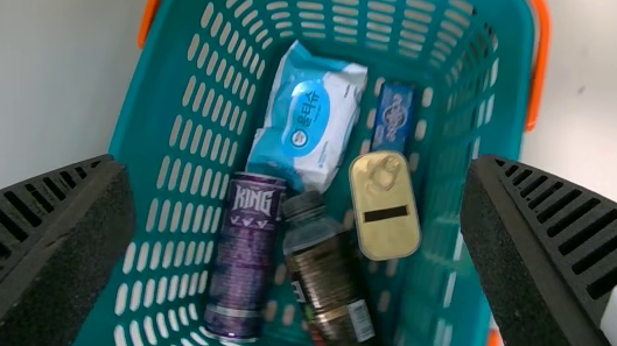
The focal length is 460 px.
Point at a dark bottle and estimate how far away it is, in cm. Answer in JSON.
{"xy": [336, 298], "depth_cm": 39.6}
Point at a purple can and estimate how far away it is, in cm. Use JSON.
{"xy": [243, 258], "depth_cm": 42.1}
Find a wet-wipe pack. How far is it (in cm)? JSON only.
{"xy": [309, 118], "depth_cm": 45.6}
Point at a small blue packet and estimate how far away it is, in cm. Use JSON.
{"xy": [394, 118], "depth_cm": 47.1}
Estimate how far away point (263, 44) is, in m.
0.48
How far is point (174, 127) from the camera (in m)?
0.35
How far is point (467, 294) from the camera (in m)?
0.28
